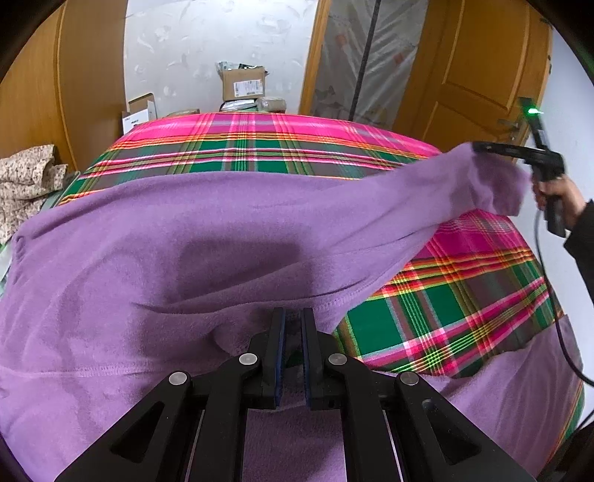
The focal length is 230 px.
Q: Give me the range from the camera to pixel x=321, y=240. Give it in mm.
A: 171
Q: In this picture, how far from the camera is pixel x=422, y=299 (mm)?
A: 162
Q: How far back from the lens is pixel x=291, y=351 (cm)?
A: 11.8
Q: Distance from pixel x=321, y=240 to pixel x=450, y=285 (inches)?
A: 5.1
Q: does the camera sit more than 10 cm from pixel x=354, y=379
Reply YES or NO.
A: NO
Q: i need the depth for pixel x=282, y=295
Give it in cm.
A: 13.8
